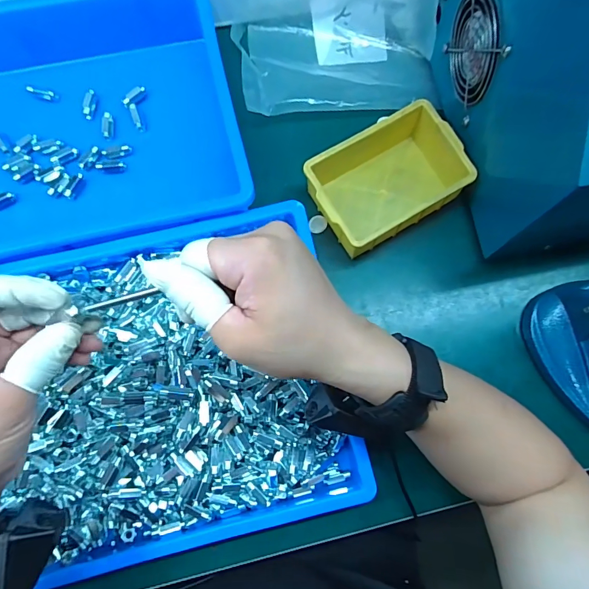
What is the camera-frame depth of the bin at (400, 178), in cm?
40.1
